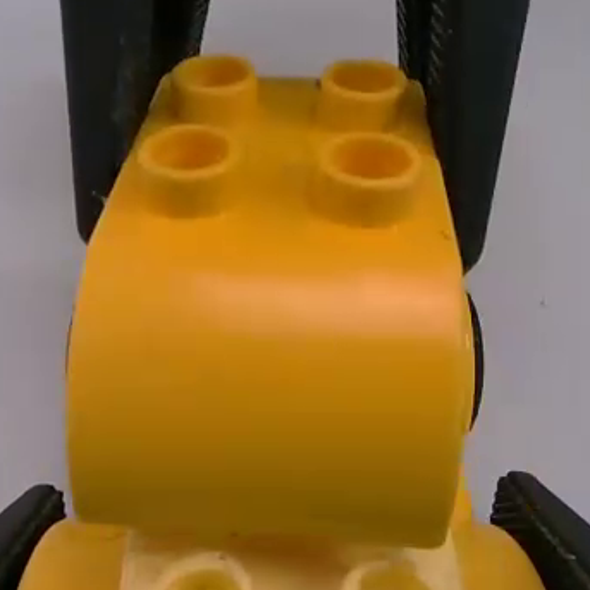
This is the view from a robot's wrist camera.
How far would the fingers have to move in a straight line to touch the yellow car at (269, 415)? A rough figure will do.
2 in
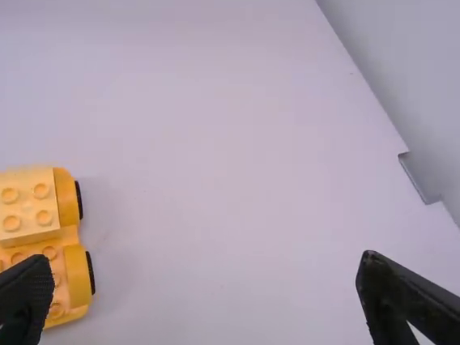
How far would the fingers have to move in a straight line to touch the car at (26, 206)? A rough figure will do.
5 in
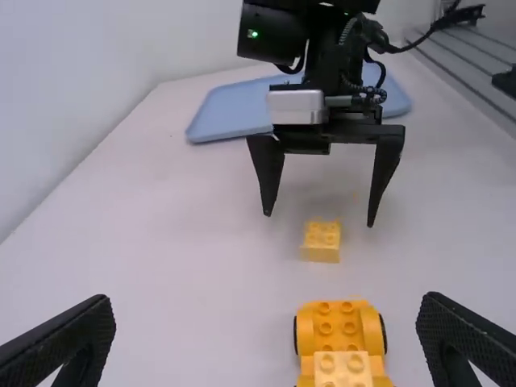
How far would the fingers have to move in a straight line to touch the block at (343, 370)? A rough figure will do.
5 in
